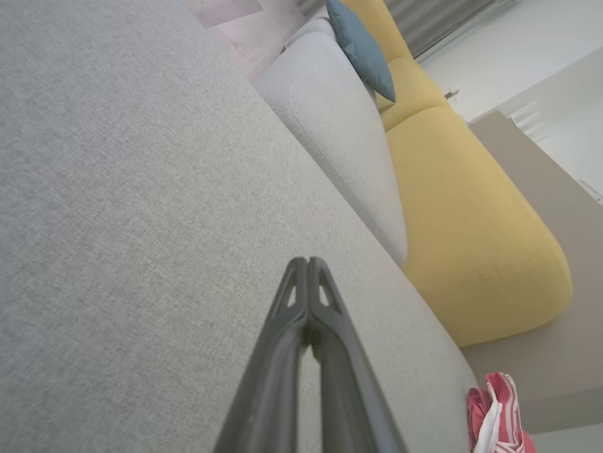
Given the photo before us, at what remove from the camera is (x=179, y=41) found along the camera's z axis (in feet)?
1.027

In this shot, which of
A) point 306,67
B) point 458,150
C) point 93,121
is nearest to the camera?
point 93,121

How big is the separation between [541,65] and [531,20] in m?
0.809

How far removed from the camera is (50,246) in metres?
0.141

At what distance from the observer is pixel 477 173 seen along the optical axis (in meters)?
0.991

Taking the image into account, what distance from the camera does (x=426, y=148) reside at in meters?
1.276

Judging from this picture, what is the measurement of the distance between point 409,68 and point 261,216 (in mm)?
2316

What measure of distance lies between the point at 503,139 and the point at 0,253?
1.827m

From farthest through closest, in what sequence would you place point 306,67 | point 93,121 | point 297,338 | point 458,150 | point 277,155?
point 458,150
point 306,67
point 277,155
point 93,121
point 297,338

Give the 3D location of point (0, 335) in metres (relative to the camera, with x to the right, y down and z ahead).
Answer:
(-0.120, 0.043, 0.116)

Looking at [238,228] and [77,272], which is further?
[238,228]

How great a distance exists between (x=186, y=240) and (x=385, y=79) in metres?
1.776

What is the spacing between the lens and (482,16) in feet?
9.449

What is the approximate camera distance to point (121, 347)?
0.146 metres

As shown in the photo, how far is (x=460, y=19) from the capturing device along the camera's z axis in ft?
10.042

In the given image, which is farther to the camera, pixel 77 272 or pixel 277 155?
pixel 277 155

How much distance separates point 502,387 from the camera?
0.497 metres

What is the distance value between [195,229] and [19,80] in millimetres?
124

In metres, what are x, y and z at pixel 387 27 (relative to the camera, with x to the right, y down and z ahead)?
(0.682, -1.584, 2.460)

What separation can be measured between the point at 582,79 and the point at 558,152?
43.0cm

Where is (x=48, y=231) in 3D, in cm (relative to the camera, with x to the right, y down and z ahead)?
(-11.9, 0.2, 14.3)

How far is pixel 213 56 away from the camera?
36.4 cm

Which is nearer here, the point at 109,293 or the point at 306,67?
the point at 109,293
